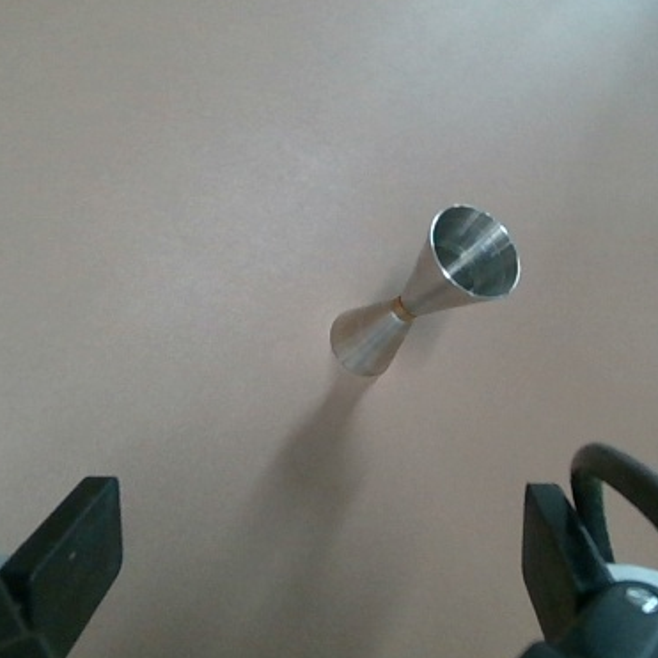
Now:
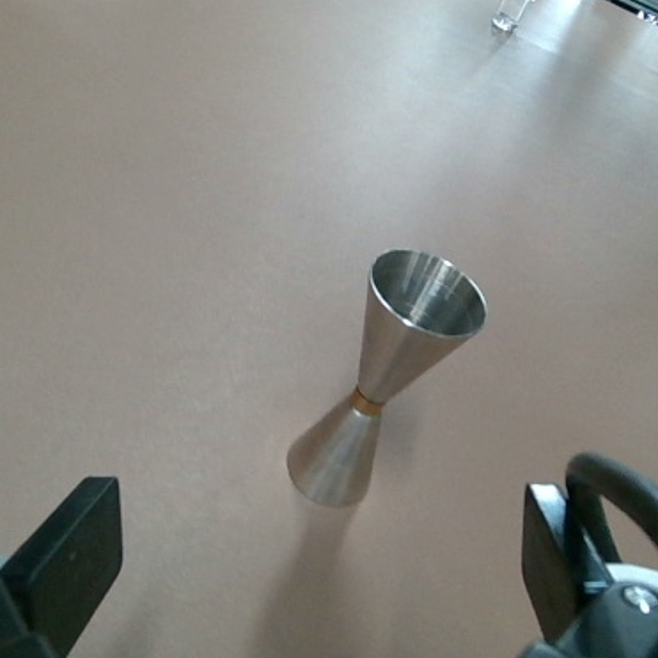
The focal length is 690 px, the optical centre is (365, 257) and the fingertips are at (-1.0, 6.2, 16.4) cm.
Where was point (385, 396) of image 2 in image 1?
[418, 312]
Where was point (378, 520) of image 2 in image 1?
[391, 394]
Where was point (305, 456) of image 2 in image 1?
[346, 331]
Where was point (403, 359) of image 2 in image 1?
[437, 296]
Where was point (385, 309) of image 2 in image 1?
[433, 256]
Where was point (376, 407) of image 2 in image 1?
[410, 316]
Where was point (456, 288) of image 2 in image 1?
[502, 251]
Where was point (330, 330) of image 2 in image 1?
[395, 221]
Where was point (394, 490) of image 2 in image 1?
[411, 374]
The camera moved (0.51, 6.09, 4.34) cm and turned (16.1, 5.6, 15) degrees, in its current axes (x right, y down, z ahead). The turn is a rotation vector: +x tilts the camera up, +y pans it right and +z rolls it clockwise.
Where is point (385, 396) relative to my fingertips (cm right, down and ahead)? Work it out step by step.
Same point in image 1: (418, 312)
Lens distortion: small
Without the rotation = (418, 312) rotated by (-16.1, -5.6, -15) degrees = (392, 506)
Disparity in y = 506 - 396 = 110 px
Pixels from centre = 506 - 257 = 249 px
Depth = (focal length * move down - pixels from centre * move ahead) / disparity = (690 * 6.09 - 249 * 4.34) / 110 = (4202.1 - 1080.66) / 110 = 3121.44 / 110 = 28.4 cm
Right of the camera = (x - centre x) * depth / focal length = (385 - 365) * 28.4 / 690 = 0.8 cm
Down from the camera = (y - centre y) * depth / focal length = (396 - 257) * 28.4 / 690 = 5.7 cm
Offset = (right, down, depth) - fingertips = (0.8, 5.7, 28.4) - (-1.0, 6.2, 16.4) = (1.8, -0.5, 12.0) cm
Between the fingers? no
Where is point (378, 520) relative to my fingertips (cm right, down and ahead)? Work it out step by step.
Same point in image 1: (391, 394)
Lens distortion: small
Without the rotation = (391, 394) rotated by (-16.1, -5.6, -15) degrees = (388, 607)
Disparity in y = 607 - 520 = 87 px
Pixels from centre = 607 - 257 = 350 px
Depth = (focal length * move down - pixels from centre * move ahead) / disparity = (690 * 6.09 - 350 * 4.34) / 87 = (4202.1 - 1519) / 87 = 2683.1 / 87 = 30.8 cm
Right of the camera = (x - centre x) * depth / focal length = (378 - 365) * 30.8 / 690 = 0.6 cm
Down from the camera = (y - centre y) * depth / focal length = (520 - 257) * 30.8 / 690 = 11.7 cm
Offset = (right, down, depth) - fingertips = (0.6, 11.7, 30.8) - (-1.0, 6.2, 16.4) = (1.6, 5.5, 14.4) cm
Between the fingers? no
